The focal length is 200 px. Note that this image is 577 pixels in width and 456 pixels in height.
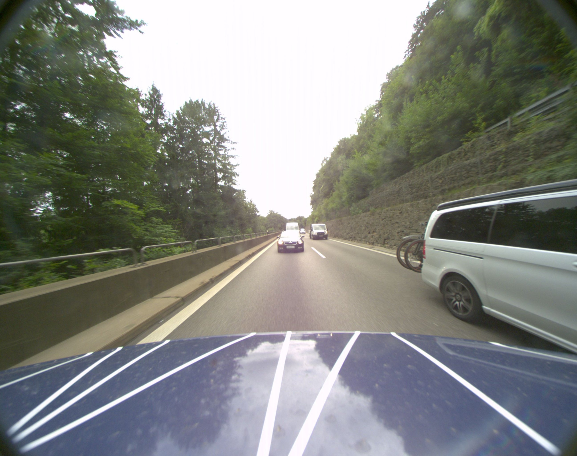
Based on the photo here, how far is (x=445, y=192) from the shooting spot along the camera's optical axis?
9916 mm

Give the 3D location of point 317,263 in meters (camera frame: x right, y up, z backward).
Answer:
(1.27, -1.54, -9.29)

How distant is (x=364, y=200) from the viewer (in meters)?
24.3

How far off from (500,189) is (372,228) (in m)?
9.80

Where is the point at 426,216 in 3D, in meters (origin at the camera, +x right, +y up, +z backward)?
(2.79, 0.27, -4.12)

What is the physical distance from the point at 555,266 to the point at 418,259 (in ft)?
6.98

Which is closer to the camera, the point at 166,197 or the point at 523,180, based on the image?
the point at 523,180

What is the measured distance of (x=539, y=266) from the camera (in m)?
2.20

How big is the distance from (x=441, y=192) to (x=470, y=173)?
1296 mm

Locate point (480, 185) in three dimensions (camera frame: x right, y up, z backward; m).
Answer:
(7.40, 1.72, -7.85)

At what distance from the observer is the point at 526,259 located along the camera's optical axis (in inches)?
91.7

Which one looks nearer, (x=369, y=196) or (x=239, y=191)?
(x=369, y=196)

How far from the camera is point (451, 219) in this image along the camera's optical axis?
339 cm

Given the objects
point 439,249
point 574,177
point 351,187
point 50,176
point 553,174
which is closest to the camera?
point 439,249

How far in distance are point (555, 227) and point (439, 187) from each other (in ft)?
30.8

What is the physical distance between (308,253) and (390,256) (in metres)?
7.74

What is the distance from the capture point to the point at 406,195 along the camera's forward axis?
14.0 meters

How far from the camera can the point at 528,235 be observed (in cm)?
229

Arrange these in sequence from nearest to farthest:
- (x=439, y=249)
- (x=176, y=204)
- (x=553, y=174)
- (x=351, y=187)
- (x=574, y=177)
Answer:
1. (x=439, y=249)
2. (x=574, y=177)
3. (x=553, y=174)
4. (x=176, y=204)
5. (x=351, y=187)

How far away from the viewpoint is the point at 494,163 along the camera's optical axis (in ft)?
26.2

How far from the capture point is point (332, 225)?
32.6 m

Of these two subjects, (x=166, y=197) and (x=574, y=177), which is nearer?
(x=574, y=177)

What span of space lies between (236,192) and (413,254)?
3184 centimetres
